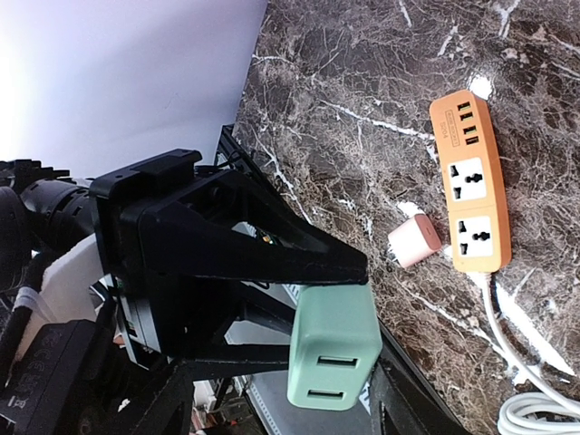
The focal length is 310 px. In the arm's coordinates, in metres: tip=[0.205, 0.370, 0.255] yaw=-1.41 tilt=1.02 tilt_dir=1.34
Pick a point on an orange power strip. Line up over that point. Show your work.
Orange power strip: pixel (459, 115)
Spot straight below the gripper: (282, 376)
Error right in the picture ~ -0.041 m, after correcting for the viewing angle (in raw pixels, the point is right of the landing spot)
Error up in the picture ~ 0.125 m
Picture right, in the arm's axes = (cos(yaw), sin(yaw)) = (cos(-1.41), sin(-1.41)) = (0.160, -0.987)
Picture up, in the arm's axes = (-sin(yaw), cos(yaw)) = (0.987, 0.160)
Move = error right * picture right + error up * picture up = -0.041 * (0.160, -0.987) + 0.125 * (0.987, 0.160) = (0.117, 0.060) m
Goal = tip + move = (0.205, 0.370) + (0.117, 0.060) = (0.322, 0.430) m
Length of the move = sqrt(0.117**2 + 0.060**2) = 0.131 m
Lined up before the move (within 0.02 m)? 0.131 >= 0.02, so no
